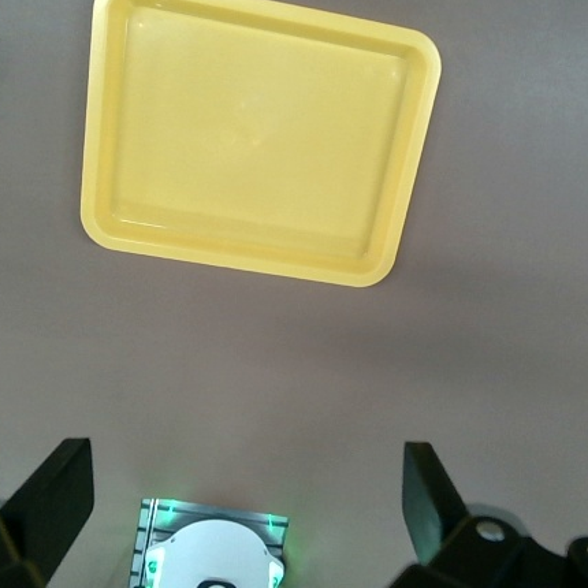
Along the approach direction, how far must the gripper still advance to reach the yellow tray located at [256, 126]?
a: 40.6 cm
b: 87.7 cm
a

To aim the TCP right at the yellow tray, is that up or down in the image?
a: up
b: down
a

